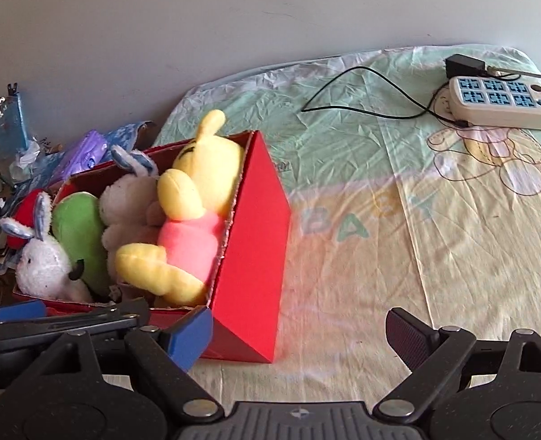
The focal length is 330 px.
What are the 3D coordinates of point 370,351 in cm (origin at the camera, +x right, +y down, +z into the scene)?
(8.8, 11.8, 27.3)

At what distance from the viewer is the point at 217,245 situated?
237mm

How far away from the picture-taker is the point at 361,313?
0.299 meters

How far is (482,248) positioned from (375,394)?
0.183 m

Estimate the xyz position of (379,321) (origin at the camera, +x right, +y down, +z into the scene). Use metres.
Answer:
(0.100, 0.094, 0.288)

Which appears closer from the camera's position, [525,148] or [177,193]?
[177,193]

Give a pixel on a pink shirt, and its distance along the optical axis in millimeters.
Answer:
(193, 246), 226 millimeters

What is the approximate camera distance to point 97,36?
0.635 m

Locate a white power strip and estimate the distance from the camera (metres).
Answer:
(501, 103), 0.362 metres

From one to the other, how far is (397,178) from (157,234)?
0.279m

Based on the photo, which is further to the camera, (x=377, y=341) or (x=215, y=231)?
(x=377, y=341)

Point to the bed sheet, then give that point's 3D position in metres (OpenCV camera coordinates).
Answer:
(458, 229), at (0.198, 0.010, 0.315)

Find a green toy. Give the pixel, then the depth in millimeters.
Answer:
(78, 233), 316 millimeters

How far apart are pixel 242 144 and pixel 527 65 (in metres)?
0.560

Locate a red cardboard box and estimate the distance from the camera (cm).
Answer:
(252, 264), 27.7 cm

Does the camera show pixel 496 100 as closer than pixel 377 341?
No

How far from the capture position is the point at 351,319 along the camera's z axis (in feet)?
0.979

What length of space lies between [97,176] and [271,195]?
23.6 cm

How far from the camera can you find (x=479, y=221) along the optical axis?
31.1 centimetres

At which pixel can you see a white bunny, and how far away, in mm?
(43, 267), 284 mm

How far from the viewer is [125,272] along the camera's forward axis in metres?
0.211

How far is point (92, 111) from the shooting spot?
823mm

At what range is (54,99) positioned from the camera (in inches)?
31.35
